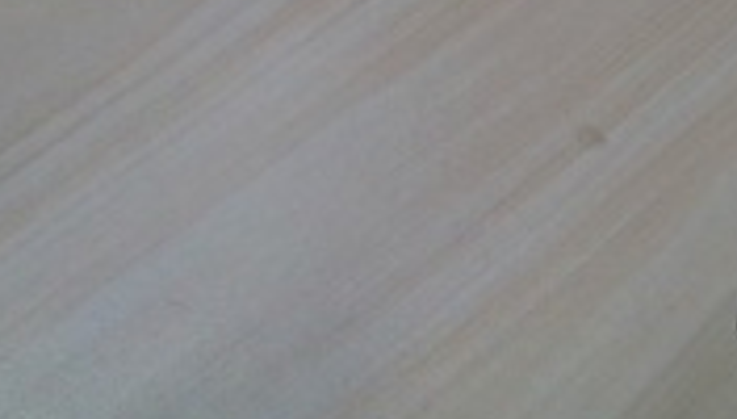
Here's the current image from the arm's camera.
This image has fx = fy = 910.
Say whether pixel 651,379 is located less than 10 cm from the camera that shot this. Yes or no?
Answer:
No.
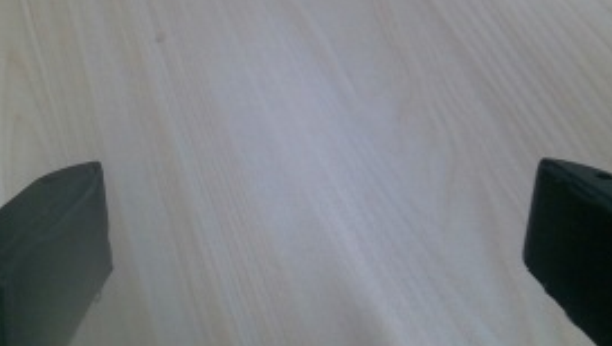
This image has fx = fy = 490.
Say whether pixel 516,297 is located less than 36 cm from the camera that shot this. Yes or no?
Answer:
Yes.
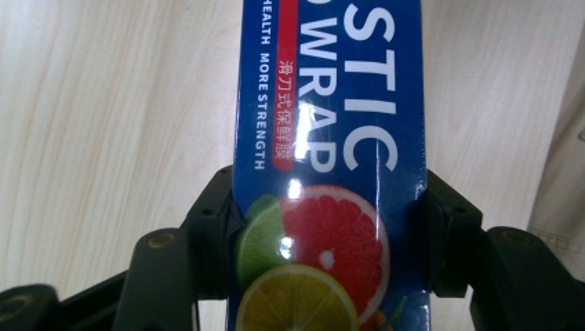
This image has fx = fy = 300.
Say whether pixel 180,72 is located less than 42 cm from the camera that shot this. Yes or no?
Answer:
Yes.
